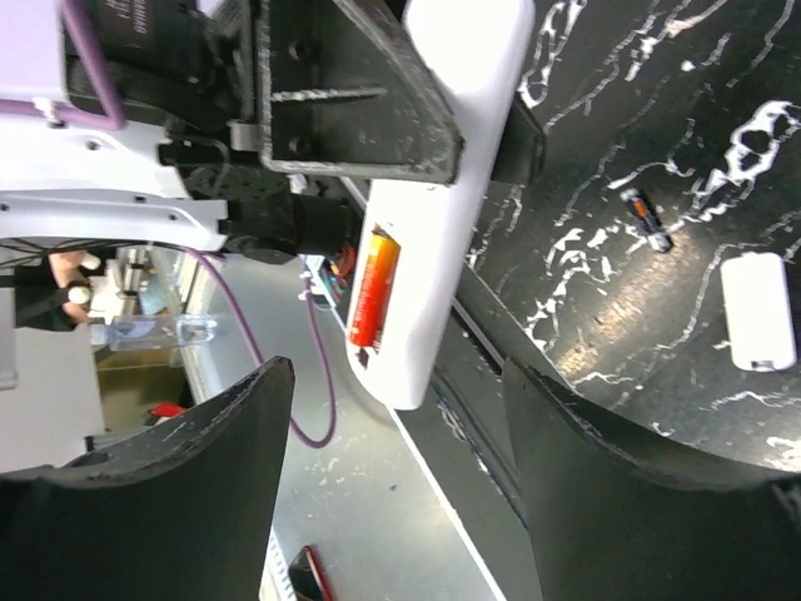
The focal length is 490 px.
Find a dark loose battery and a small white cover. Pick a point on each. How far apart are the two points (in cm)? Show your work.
Dark loose battery: pixel (647, 219), depth ≈ 29.5 cm
Small white cover: pixel (757, 311), depth ≈ 25.7 cm
Difference across the image ≈ 6.8 cm
Depth difference = 29.5 − 25.7 = 3.8 cm
Straight-line distance = √(difference across the image² + depth difference²) = √(6.8² + 3.8²) = 7.8 cm
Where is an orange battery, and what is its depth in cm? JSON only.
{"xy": [376, 288], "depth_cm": 16.7}
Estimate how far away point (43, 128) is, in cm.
26.9
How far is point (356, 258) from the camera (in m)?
0.523
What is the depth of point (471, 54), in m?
0.122
